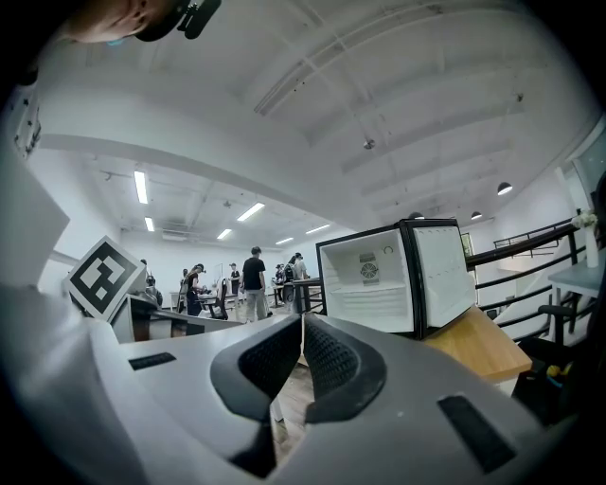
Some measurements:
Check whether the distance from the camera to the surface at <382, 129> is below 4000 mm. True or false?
True

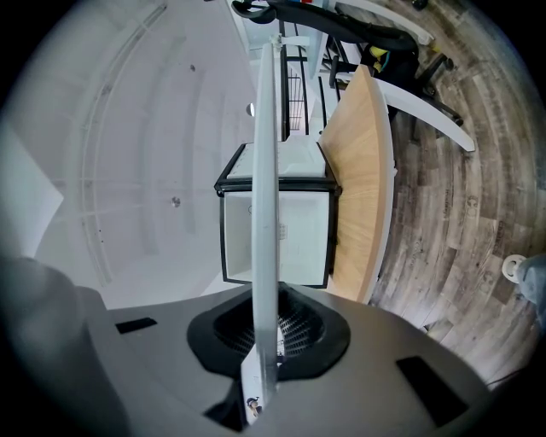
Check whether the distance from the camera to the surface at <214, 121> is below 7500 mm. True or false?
True

